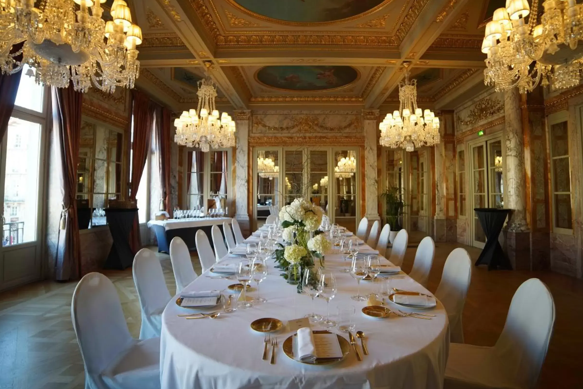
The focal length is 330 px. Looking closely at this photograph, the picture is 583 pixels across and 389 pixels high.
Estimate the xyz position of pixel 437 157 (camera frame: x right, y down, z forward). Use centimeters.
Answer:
(402, -101, 883)

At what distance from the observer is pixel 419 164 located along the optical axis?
31.9 ft

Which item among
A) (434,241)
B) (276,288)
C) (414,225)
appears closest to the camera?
(276,288)

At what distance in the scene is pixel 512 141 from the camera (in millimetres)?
5809

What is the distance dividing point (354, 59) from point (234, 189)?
478cm

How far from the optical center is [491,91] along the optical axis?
6.81 meters

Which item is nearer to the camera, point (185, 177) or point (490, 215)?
point (490, 215)

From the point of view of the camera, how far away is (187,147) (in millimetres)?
9020

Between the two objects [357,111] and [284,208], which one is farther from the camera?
[357,111]

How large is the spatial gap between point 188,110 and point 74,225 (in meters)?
4.60

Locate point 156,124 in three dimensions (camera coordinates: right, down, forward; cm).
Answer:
(-329, -173, 818)

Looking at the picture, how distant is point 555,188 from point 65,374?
715cm

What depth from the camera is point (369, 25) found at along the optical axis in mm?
4830

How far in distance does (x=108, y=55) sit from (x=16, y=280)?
143 inches

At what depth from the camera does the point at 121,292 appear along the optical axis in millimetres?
4505

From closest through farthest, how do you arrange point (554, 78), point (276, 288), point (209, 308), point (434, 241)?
point (209, 308) → point (276, 288) → point (554, 78) → point (434, 241)

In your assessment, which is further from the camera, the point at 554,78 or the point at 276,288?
the point at 554,78

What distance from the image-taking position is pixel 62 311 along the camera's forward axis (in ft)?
12.4

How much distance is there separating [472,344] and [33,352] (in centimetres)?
373

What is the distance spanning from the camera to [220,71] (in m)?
5.97

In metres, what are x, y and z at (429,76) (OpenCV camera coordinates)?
(3.03, -2.60, 7.02)

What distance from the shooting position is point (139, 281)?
2286mm

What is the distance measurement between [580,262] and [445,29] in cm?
418
